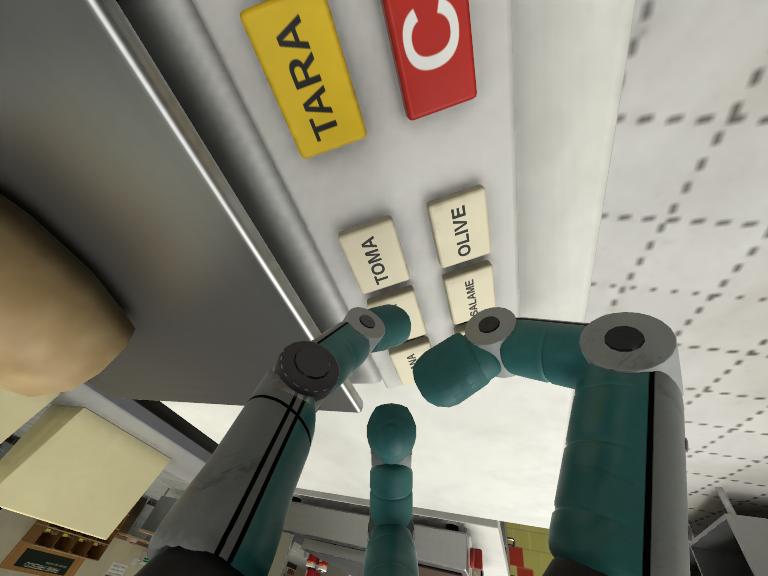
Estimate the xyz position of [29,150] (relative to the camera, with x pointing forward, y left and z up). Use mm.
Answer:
(129, 147, 57)

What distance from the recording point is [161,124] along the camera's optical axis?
10.9 centimetres

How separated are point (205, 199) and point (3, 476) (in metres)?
0.98

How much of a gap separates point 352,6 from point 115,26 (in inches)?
2.97

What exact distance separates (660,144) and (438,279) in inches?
43.91

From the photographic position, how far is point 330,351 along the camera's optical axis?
0.08 m

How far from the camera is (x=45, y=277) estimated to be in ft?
0.48

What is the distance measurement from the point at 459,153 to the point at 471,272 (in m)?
0.07

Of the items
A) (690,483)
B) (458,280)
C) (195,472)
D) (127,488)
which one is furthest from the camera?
(690,483)

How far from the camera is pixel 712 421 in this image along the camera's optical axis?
1.66m

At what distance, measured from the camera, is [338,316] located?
0.20m

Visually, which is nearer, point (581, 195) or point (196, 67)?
point (196, 67)

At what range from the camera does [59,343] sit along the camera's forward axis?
0.497 ft

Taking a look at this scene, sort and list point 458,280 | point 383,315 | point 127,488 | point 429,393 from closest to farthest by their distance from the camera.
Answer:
point 429,393, point 383,315, point 458,280, point 127,488

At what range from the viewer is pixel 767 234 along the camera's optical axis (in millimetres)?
994

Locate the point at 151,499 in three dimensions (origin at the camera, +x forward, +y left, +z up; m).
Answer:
(9.079, 6.807, -6.192)

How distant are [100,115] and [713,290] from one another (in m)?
1.70

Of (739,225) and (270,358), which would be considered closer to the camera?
(270,358)

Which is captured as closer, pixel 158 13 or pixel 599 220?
pixel 158 13

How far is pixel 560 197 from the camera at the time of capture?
0.643 ft

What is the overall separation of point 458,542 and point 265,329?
0.82 meters

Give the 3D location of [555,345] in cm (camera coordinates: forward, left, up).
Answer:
(6.6, -3.7, -1.2)

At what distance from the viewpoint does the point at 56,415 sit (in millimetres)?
744
